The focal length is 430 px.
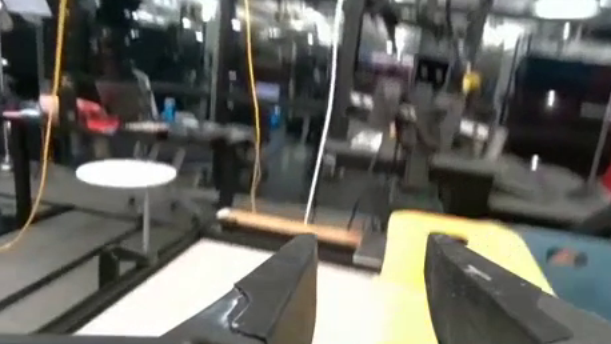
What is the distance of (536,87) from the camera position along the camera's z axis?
2414 millimetres

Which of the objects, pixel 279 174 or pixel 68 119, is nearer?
pixel 68 119

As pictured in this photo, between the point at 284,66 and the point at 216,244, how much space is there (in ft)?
9.018

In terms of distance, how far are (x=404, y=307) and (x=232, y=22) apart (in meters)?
3.196

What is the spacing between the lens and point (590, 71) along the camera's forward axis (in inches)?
89.07

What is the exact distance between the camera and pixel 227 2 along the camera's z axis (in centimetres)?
329.0

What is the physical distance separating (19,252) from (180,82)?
1.680m

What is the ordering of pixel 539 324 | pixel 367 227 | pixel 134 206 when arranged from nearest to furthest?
1. pixel 539 324
2. pixel 367 227
3. pixel 134 206

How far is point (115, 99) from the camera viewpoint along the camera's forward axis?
245.8 centimetres

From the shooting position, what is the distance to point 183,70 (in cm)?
344.7

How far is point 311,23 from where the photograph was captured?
3.262 m

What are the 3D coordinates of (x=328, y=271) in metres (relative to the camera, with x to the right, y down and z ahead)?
(0.037, 0.158, 0.682)

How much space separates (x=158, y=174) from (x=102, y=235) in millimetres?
1066

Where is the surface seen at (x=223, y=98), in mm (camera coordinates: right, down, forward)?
(-637, -575, 3407)

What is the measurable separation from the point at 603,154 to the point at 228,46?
257.1 cm

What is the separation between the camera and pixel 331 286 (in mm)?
640

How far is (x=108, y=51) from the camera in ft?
11.512

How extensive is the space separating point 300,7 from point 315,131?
0.930 meters

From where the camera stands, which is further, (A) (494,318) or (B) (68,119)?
(B) (68,119)

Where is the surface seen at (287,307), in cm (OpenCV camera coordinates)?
(-0.3, 2.2, 6.9)

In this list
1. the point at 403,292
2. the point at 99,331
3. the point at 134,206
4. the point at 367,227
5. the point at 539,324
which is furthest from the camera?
the point at 134,206

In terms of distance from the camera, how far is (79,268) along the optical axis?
7.436 feet
